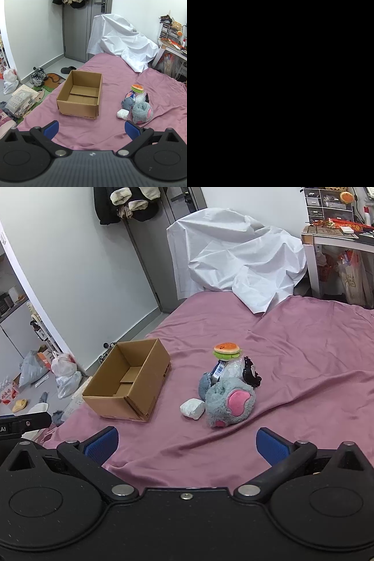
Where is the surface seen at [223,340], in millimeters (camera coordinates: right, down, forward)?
(104, -97, 614)

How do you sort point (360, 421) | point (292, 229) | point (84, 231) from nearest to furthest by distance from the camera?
point (360, 421) < point (292, 229) < point (84, 231)

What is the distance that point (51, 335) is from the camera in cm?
147.5

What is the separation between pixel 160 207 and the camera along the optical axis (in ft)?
3.823

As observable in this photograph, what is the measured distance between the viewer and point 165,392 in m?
0.539

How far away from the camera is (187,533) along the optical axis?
0.133 ft

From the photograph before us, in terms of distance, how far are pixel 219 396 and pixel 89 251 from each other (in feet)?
5.007

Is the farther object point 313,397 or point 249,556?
point 313,397

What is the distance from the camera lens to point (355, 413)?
0.316 m

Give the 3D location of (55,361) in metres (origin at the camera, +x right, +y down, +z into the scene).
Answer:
(-0.977, -0.098, 1.390)

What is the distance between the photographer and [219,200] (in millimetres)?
941

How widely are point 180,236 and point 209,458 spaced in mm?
945

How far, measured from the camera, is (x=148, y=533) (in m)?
0.040

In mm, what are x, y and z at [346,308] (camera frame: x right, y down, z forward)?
(512, -212, 527)

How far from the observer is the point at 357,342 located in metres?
0.437

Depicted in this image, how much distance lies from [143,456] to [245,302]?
589 millimetres

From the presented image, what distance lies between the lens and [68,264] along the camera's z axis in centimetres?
120.7

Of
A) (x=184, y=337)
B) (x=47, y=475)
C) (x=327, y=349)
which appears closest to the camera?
(x=47, y=475)

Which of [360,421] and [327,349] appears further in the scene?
[327,349]

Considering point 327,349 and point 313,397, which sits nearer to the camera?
point 313,397

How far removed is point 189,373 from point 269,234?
733mm

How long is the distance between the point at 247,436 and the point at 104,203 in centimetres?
163.6

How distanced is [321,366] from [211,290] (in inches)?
24.38
